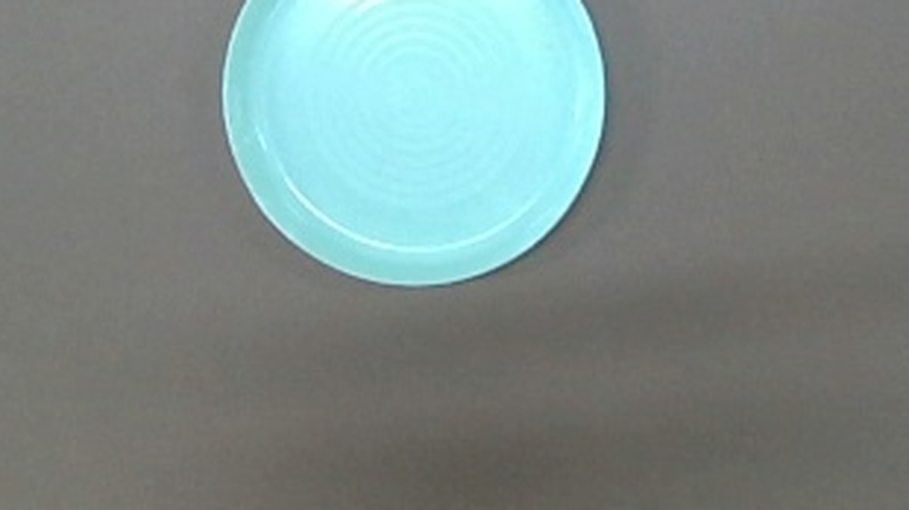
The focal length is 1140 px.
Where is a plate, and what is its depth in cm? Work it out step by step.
Pixel: (414, 89)
Edges: (244, 179), (585, 9)
Size in the image = sqrt((585 - 244)**2 + (179 - 9)**2) = 381 px
Physical size ~ 18.4 cm
Distance from the camera = focal length * physical size / size in the image = 1140 * 18.4 / 381 = 55.1 cm
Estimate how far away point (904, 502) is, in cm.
55.9
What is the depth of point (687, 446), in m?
0.565
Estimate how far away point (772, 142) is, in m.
0.550
